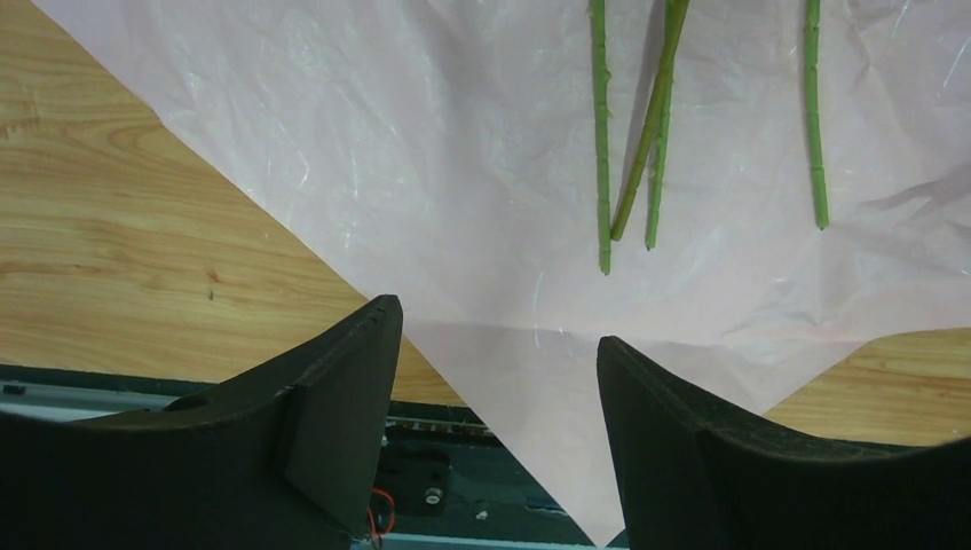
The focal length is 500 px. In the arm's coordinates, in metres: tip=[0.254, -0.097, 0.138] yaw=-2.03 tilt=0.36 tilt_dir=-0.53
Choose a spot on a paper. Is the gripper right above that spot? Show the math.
Paper: pixel (389, 115)
Spot straight below the gripper: (491, 195)
Offset right in the picture ~ -0.048 m
Offset up in the picture ~ 0.041 m
Picture right, in the arm's axes = (cos(yaw), sin(yaw)) = (cos(-2.03), sin(-2.03)) = (-0.443, -0.896)
Picture up, in the arm's axes = (-sin(yaw), cos(yaw)) = (0.896, -0.443)
Move = offset right * picture right + offset up * picture up = -0.048 * (-0.443, -0.896) + 0.041 * (0.896, -0.443) = (0.058, 0.025) m
New position = tip + move = (0.254, -0.097) + (0.058, 0.025) = (0.312, -0.072) m
Distance to move = sqrt(0.058**2 + 0.025**2) = 0.063 m
Lined up (within 0.02 m)? 0.063 >= 0.02, so no
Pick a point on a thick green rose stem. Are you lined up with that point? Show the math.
Thick green rose stem: pixel (655, 117)
Spot straight below the gripper: (491, 195)
Offset right in the picture ~ 0.079 m
Offset up in the picture ~ 0.041 m
Picture right, in the arm's axes = (cos(yaw), sin(yaw)) = (cos(-2.03), sin(-2.03)) = (-0.443, -0.896)
Picture up, in the arm's axes = (-sin(yaw), cos(yaw)) = (0.896, -0.443)
Move = offset right * picture right + offset up * picture up = 0.079 * (-0.443, -0.896) + 0.041 * (0.896, -0.443) = (0.002, -0.089) m
New position = tip + move = (0.254, -0.097) + (0.002, -0.089) = (0.256, -0.186) m
Distance to move = sqrt(0.002**2 + (-0.089)**2) = 0.089 m
Lined up (within 0.02 m)? 0.089 >= 0.02, so no
